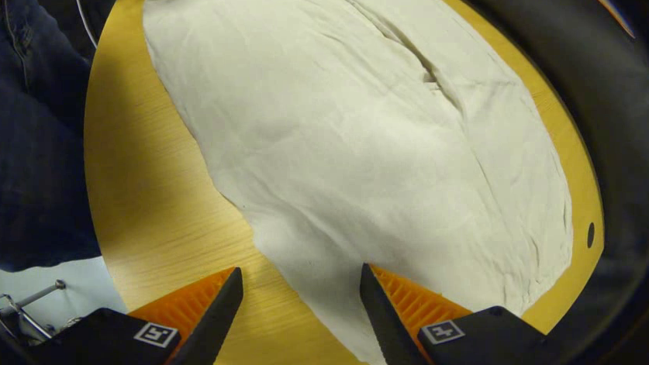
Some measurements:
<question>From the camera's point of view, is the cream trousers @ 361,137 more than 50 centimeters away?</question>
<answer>no</answer>
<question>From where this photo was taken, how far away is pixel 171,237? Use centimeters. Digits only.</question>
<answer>16.1</answer>
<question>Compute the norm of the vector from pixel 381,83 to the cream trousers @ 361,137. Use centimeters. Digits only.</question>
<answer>7.2</answer>
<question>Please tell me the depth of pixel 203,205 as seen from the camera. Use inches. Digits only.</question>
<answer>6.8</answer>
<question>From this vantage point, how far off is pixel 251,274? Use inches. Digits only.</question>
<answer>6.5</answer>
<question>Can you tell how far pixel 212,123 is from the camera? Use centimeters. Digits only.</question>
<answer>18.5</answer>
